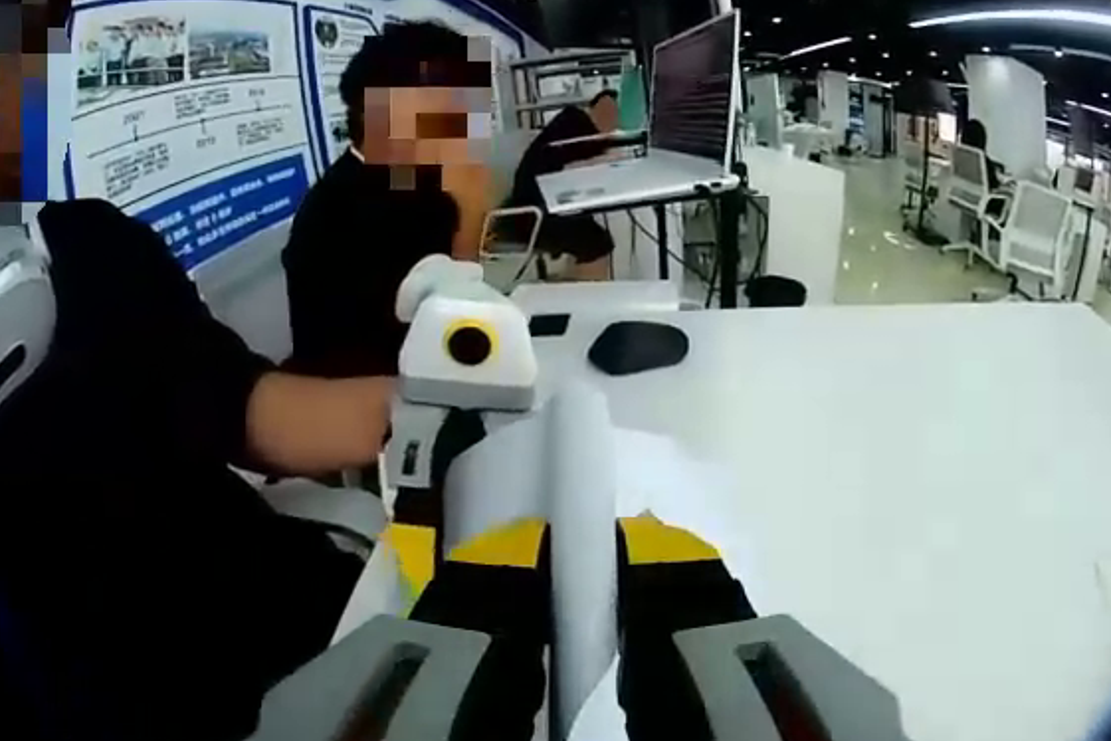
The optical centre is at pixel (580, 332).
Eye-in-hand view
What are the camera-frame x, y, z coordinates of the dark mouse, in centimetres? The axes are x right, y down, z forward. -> [4.9, 1.6, 42.2]
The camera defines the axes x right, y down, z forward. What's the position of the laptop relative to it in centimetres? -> [18.2, -42.9, 55.0]
